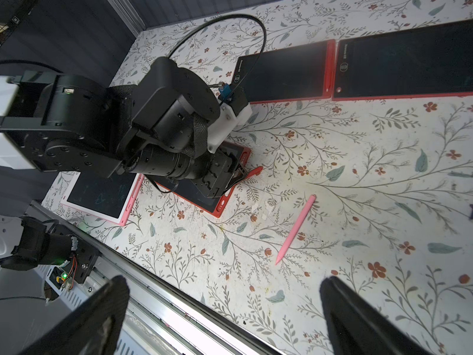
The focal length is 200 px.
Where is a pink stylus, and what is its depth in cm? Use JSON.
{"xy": [304, 213], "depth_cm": 32.0}
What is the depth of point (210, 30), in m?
0.61
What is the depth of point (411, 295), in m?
0.24
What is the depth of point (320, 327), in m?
0.26
